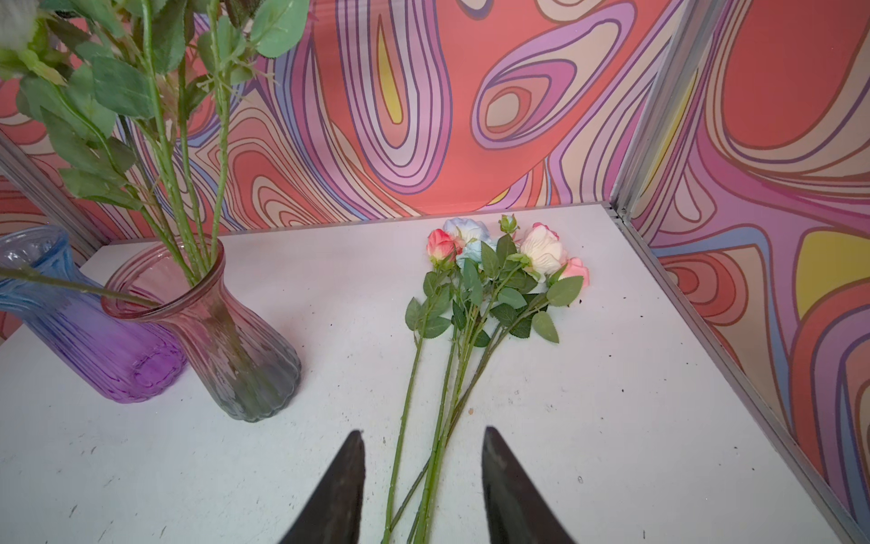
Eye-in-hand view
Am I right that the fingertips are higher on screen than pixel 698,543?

yes

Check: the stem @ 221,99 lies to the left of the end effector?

yes

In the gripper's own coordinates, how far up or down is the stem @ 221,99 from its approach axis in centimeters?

up 9.3

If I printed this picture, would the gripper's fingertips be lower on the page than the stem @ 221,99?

yes

